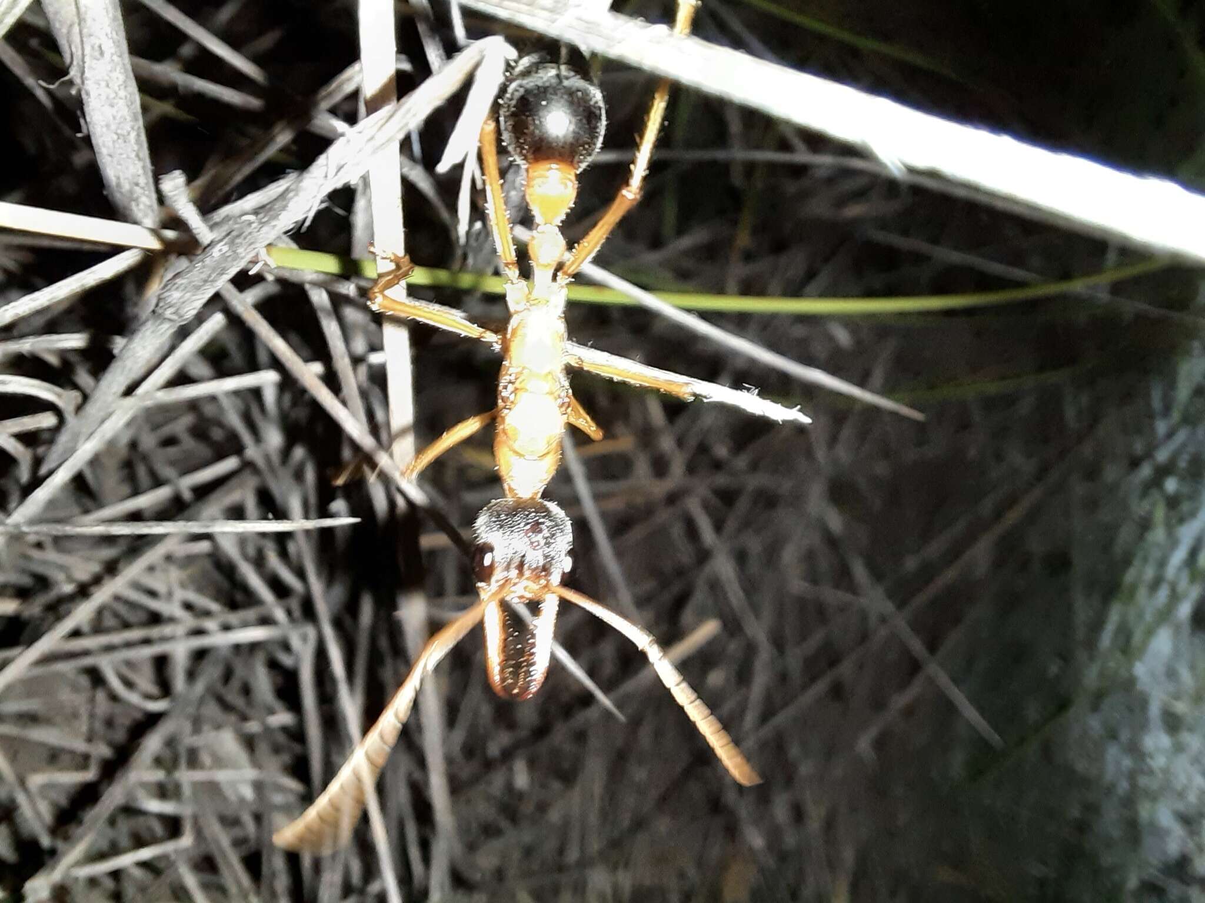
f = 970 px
the pale dry stick at pixel column 259, row 236 observed depth = 4 centimetres.
